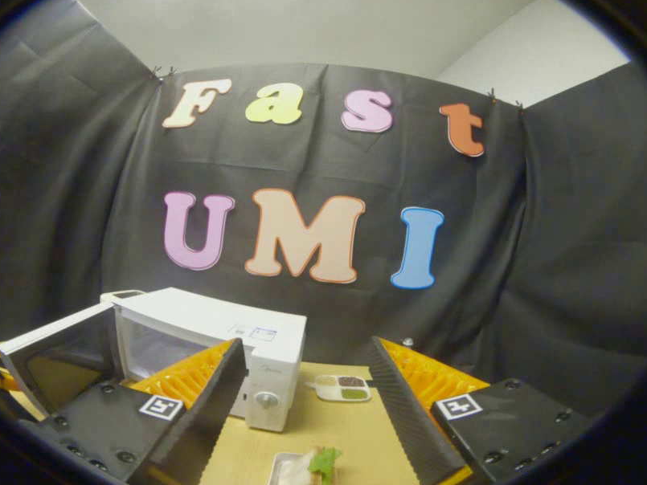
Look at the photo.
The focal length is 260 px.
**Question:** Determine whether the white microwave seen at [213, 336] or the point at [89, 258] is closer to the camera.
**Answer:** the white microwave seen at [213, 336]

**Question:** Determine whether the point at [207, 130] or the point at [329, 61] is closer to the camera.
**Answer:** the point at [207, 130]

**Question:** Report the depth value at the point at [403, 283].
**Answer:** 0.839 meters

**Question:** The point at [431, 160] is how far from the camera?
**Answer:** 0.868 meters

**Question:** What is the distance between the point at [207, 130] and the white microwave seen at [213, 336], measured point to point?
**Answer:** 0.861 meters

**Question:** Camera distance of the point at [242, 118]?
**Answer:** 0.860 meters

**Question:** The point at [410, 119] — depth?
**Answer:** 0.883 meters

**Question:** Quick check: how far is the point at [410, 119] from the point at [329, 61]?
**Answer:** 1.573 meters

